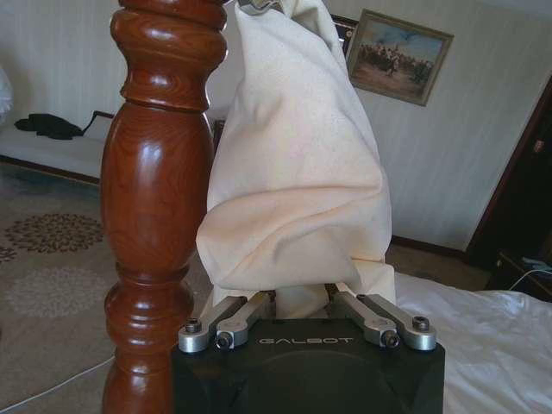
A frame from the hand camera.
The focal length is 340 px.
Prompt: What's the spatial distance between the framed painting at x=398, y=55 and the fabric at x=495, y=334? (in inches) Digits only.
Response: 99.2

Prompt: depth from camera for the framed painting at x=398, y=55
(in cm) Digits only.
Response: 298.3

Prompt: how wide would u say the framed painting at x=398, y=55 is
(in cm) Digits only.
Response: 80.8

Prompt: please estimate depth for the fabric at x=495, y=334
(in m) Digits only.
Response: 1.284

